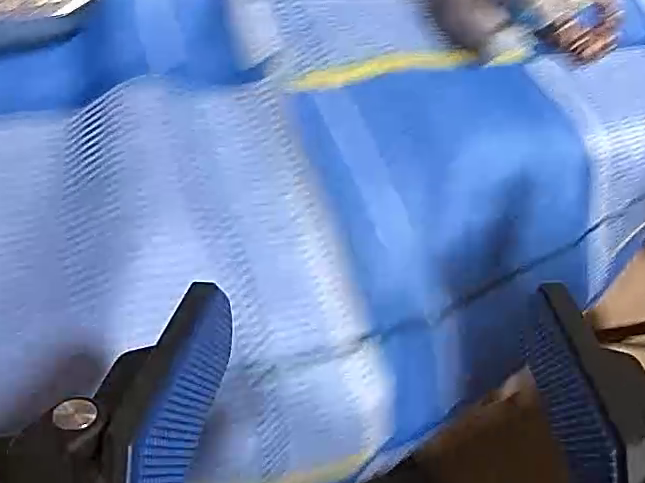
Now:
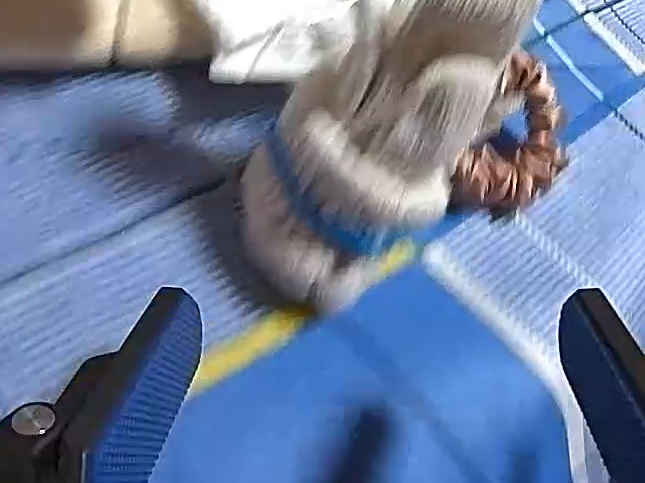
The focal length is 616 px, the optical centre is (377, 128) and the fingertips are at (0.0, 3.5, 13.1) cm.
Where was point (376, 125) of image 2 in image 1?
out of view
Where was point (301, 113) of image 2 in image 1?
out of view
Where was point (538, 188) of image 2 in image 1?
[596, 53]
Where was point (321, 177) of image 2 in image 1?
out of view
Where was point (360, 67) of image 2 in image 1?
out of view
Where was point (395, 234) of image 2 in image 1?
[533, 17]
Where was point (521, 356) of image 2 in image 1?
[573, 132]
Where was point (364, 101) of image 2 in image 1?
out of view
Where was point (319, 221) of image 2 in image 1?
out of view
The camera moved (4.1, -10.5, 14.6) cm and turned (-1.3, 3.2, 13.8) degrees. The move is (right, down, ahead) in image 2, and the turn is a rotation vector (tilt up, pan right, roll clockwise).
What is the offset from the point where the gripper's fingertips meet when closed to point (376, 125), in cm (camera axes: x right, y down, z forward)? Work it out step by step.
Same point in image 1: out of view, so can't triangulate
Depth: about 13.8 cm
Right of the camera = (x - centre x) * depth / focal length = (376 - 377) * 13.8 / 616 = 0.0 cm
Down from the camera = (y - centre y) * depth / focal length = (125 - 128) * 13.8 / 616 = -0.1 cm
Offset = (right, down, depth) - fingertips = (0.0, -0.1, 13.8) - (0.0, 3.5, 13.1) = (0.0, -3.6, 0.7) cm
If I closed now, would that point be between the fingertips? no
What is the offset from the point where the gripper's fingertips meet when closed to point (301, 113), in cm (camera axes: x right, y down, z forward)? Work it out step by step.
Same point in image 1: out of view, so can't triangulate
Depth: about 14.9 cm
Right of the camera = (x - centre x) * depth / focal length = (301 - 377) * 14.9 / 616 = -1.8 cm
Down from the camera = (y - centre y) * depth / focal length = (113 - 128) * 14.9 / 616 = -0.4 cm
Offset = (right, down, depth) - fingertips = (-1.8, -0.4, 14.9) - (0.0, 3.5, 13.1) = (-1.8, -3.9, 1.8) cm
If I closed now, would that point be between the fingertips? no
